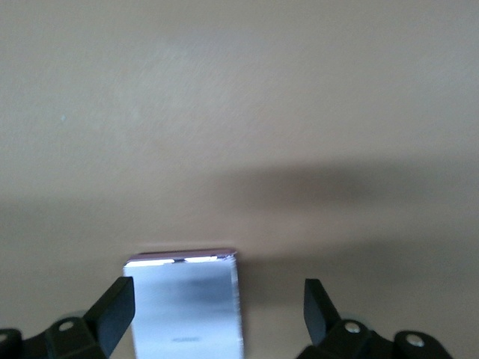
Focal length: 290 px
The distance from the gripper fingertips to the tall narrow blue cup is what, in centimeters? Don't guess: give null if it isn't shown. null
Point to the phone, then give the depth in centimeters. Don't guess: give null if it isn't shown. (x=187, y=307), 19.5 centimetres
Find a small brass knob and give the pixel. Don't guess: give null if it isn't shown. null
